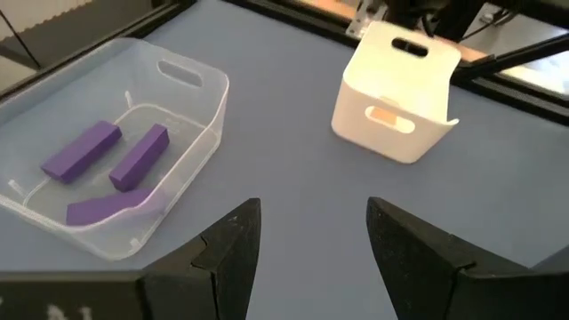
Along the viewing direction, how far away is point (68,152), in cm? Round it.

28

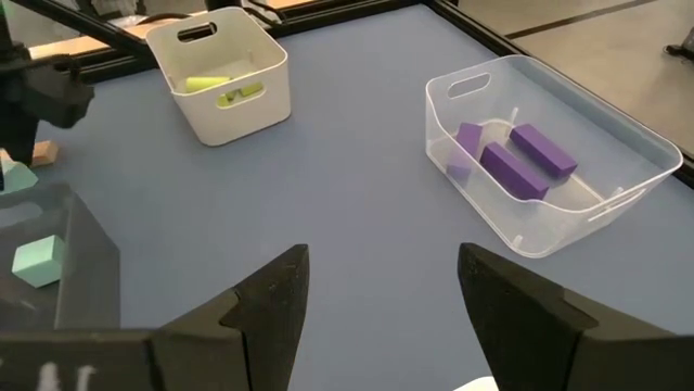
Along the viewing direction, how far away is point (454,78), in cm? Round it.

37

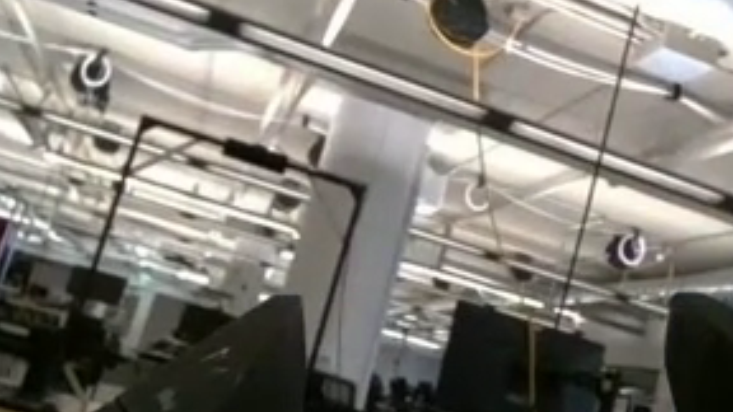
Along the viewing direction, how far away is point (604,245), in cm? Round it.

584

